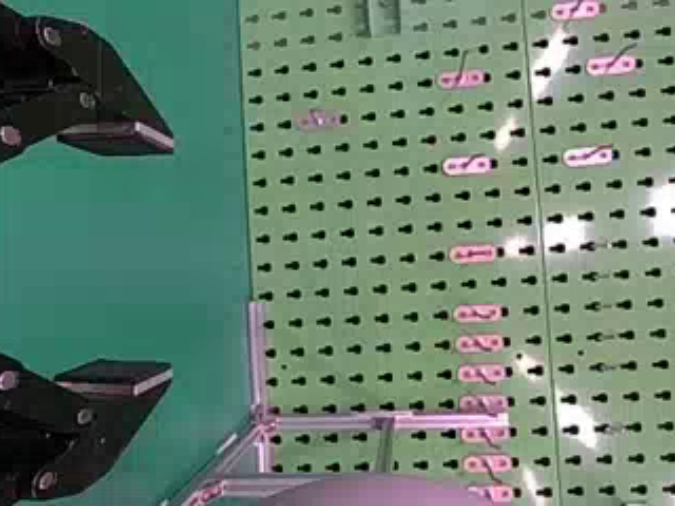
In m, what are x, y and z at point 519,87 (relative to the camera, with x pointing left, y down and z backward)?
(-0.329, -0.297, -0.796)

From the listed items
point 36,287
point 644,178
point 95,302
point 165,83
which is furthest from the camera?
point 644,178

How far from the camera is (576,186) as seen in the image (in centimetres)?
77.5

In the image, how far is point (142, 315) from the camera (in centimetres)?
50.4

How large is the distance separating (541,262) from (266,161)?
1.735 ft

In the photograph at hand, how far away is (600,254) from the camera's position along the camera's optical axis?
765mm

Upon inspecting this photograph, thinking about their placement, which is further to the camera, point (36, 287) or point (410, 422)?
point (410, 422)

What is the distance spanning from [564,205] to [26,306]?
0.77 m

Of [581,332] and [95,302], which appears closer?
[95,302]

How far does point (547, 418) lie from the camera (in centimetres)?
76.6

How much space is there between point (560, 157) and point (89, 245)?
73.2 centimetres

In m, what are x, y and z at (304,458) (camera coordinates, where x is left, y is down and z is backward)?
(0.057, 0.374, -0.828)

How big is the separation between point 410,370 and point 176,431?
407 mm

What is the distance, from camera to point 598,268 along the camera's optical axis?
0.76 meters

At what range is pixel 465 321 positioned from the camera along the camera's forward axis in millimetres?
792

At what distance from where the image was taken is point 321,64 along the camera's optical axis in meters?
0.85

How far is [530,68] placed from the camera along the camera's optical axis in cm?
79.5

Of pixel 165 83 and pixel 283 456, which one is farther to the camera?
pixel 283 456

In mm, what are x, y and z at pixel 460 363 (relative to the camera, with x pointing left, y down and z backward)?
(-220, 196, -791)

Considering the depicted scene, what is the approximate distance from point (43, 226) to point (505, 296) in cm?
67.6

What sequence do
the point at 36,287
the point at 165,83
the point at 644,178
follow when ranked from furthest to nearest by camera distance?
the point at 644,178
the point at 165,83
the point at 36,287

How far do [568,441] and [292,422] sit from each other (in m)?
0.48

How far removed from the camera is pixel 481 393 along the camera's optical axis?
2.566 feet
